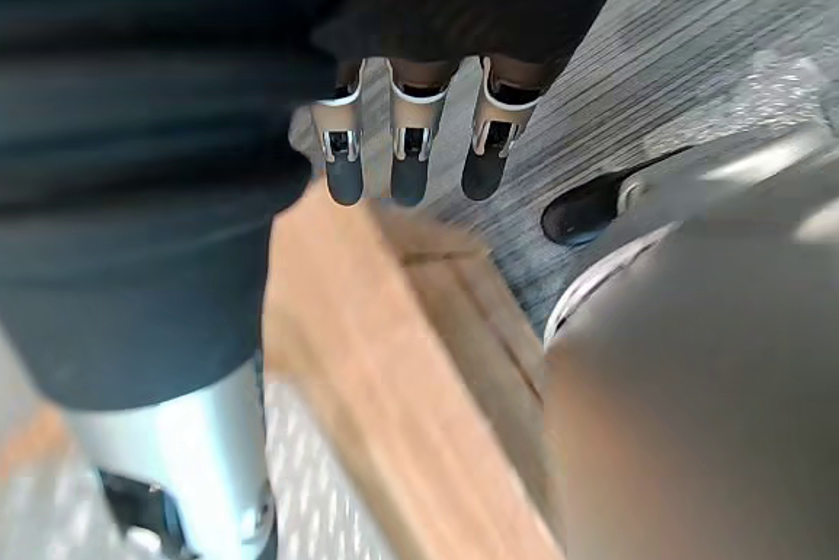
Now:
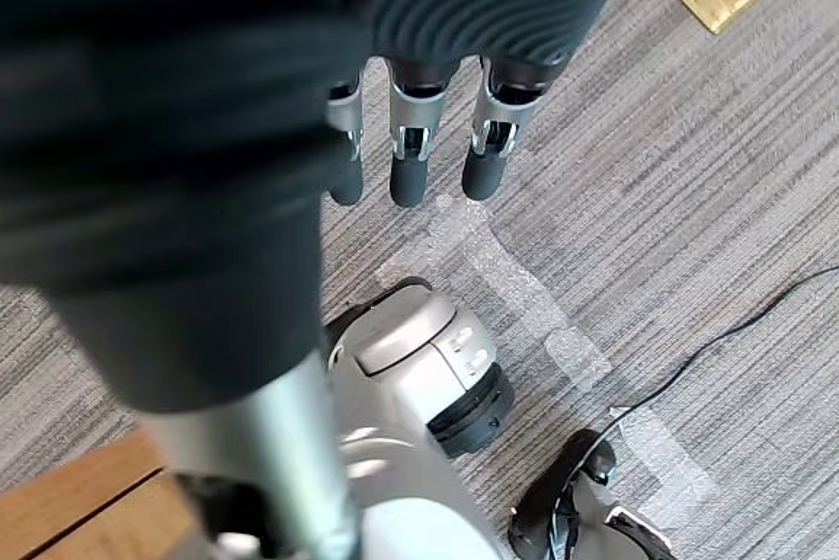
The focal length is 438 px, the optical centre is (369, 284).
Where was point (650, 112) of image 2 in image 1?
out of view
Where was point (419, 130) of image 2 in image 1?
on the gripper
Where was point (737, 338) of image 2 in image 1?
out of view
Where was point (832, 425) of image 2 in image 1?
out of view
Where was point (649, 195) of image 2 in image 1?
out of view
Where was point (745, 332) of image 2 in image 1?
out of view
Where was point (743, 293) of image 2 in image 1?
out of view
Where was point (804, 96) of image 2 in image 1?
out of view
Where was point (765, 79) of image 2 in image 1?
out of view
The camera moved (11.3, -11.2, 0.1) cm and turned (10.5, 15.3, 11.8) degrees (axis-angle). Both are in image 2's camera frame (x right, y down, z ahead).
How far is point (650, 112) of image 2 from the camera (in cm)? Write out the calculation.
Same point in image 1: out of view, so can't triangulate
Depth ≈ 62.2 cm
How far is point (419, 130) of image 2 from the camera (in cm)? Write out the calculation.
Same point in image 1: it moves with the camera, so can't triangulate
Depth ≈ 16.2 cm
